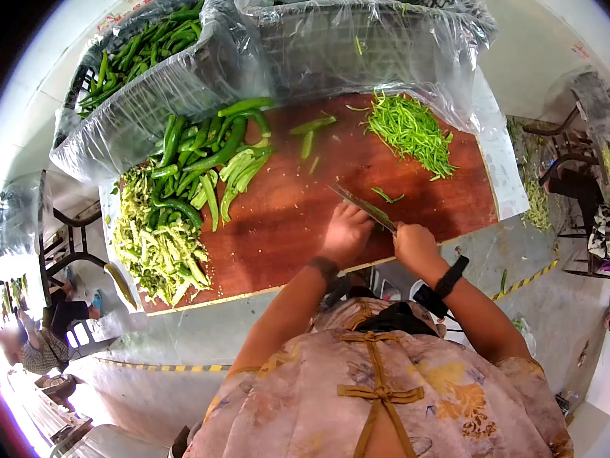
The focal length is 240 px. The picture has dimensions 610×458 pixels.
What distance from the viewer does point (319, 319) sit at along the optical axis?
0.41 metres

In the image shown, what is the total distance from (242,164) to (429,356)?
465 mm

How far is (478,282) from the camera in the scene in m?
1.26

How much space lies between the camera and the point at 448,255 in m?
1.19

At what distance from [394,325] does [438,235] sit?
0.26m

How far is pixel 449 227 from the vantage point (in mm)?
477

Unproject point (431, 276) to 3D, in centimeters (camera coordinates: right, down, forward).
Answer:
(20.2, 7.5, 33.1)

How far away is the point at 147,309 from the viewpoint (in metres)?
0.50

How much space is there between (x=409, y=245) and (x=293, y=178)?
271 mm

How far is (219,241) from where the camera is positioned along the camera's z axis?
492 millimetres

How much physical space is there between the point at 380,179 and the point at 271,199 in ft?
0.78

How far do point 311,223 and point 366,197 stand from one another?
130 millimetres

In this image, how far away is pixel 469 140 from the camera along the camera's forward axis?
1.560 feet

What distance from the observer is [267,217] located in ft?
1.61

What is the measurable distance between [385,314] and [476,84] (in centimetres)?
71.9

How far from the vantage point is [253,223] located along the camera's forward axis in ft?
1.61

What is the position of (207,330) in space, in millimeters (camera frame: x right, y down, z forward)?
(-588, 583, 1210)

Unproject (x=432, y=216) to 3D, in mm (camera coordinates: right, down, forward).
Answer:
(288, -32, 478)
